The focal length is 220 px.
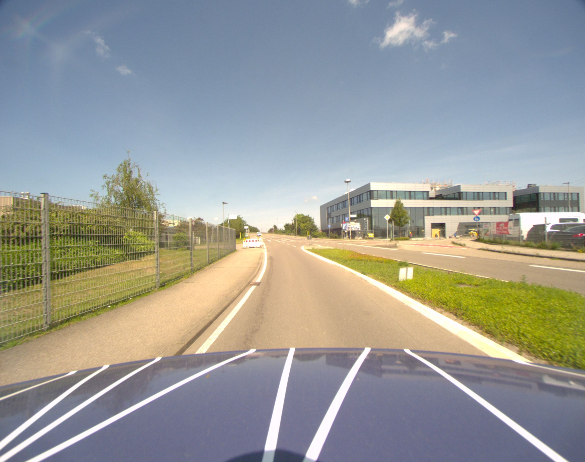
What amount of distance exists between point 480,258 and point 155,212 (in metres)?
24.3

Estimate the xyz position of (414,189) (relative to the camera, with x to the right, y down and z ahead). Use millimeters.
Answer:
(32400, -11052, 59438)

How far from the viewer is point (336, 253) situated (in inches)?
644

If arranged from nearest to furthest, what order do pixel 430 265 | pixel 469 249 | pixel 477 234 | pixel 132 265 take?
1. pixel 132 265
2. pixel 430 265
3. pixel 469 249
4. pixel 477 234

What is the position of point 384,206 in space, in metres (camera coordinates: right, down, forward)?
(23.79, -6.19, 57.72)

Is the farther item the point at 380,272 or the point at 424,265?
the point at 424,265

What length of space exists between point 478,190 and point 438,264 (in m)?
70.9

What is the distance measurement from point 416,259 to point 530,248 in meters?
8.90

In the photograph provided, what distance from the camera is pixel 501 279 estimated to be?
7187 mm

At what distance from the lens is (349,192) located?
37647mm

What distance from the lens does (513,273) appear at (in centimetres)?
823

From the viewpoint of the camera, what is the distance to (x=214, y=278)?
8.30m

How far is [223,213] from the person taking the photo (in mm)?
23770

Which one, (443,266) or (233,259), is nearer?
(443,266)

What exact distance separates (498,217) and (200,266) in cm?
8314

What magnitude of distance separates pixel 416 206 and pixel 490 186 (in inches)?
975

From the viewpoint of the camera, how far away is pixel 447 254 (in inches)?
570

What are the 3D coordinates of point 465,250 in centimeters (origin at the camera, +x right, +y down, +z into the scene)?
(1305, 152, 1671)

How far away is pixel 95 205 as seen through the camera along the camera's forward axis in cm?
1854

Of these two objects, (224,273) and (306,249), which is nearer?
(224,273)

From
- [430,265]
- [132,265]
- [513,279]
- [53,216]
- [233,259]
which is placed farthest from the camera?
[233,259]

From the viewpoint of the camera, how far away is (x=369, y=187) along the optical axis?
190 feet

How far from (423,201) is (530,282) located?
200 feet
